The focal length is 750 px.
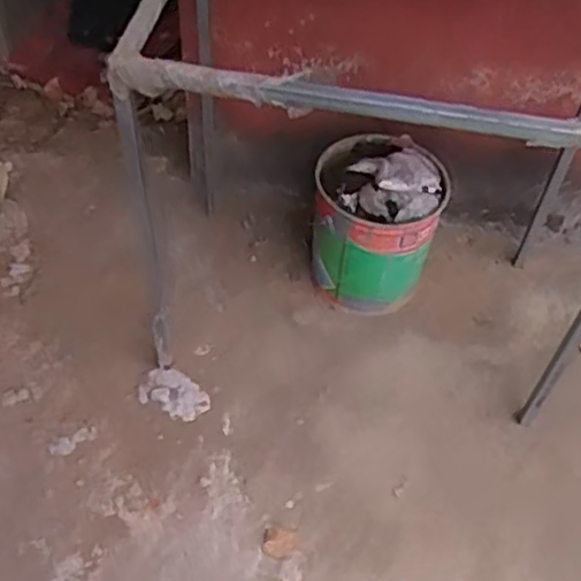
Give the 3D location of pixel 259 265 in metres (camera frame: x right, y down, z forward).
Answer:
(-0.081, -0.067, 1.960)

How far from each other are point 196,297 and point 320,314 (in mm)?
311

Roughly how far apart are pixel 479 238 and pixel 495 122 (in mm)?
1028

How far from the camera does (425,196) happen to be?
1.67m

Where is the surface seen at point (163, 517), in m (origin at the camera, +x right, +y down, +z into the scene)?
(-0.252, 0.452, 1.507)

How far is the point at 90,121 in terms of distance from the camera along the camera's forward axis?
93.64 inches

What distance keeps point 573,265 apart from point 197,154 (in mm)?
1090

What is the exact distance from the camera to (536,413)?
1623mm

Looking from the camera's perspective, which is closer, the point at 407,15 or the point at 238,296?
the point at 407,15

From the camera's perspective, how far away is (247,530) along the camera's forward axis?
149.3 centimetres

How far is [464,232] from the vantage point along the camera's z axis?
2.10 metres

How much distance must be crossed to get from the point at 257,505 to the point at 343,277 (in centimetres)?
56.4

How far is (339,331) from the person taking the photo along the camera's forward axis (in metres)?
1.81

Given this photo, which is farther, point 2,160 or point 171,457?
point 2,160

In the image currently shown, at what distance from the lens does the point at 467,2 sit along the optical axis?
5.256 feet

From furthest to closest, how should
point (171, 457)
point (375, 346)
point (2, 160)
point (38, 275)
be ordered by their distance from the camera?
1. point (2, 160)
2. point (38, 275)
3. point (375, 346)
4. point (171, 457)

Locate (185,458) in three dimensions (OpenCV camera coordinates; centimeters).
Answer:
(-22.1, 35.5, 159.5)

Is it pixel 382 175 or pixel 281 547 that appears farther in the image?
pixel 382 175

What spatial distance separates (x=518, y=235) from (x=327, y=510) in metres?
0.93

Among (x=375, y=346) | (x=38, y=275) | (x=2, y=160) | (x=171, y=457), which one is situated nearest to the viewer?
(x=171, y=457)

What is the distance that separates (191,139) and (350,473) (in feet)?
3.55

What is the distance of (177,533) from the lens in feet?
4.89

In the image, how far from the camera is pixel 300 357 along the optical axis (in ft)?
5.80
